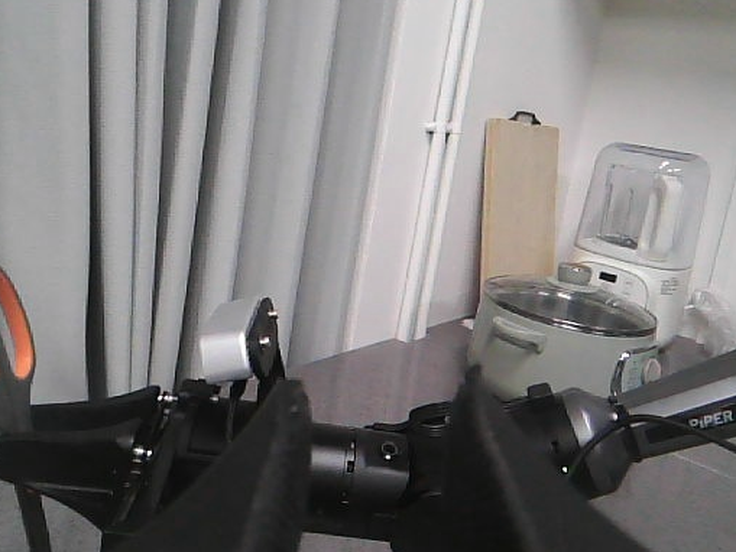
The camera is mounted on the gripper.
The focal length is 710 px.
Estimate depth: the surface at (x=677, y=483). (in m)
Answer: 0.839
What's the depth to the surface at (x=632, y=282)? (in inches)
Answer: 48.9
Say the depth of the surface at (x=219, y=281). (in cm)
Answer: 86.0
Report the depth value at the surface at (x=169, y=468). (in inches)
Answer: 13.9
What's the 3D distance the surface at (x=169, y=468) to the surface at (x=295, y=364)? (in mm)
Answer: 673
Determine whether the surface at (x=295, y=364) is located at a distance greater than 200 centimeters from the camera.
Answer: no
